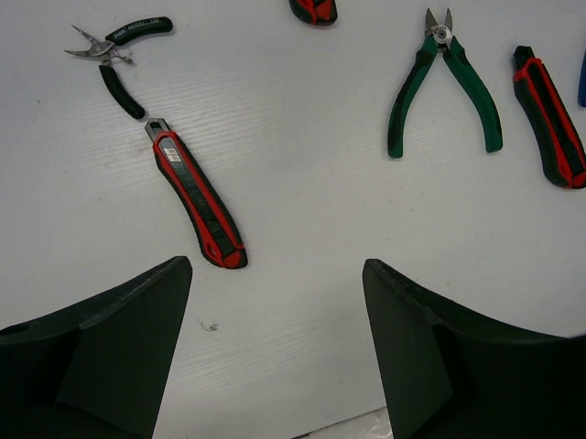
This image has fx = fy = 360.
Moving the green pliers at (x=440, y=41) toward the red-and-black utility knife at (x=221, y=241): is that a move to the left or to the right in this view?
=> left
Quick one: in the image, is the red-and-black utility knife at (x=221, y=241) right of the black-handled cutter at (x=103, y=50) or left of it?
=> right
Which way, up or down in the image, would the black-handled cutter at (x=103, y=50) have to slide to end up at the red-and-black utility knife at (x=221, y=241)?
=> down
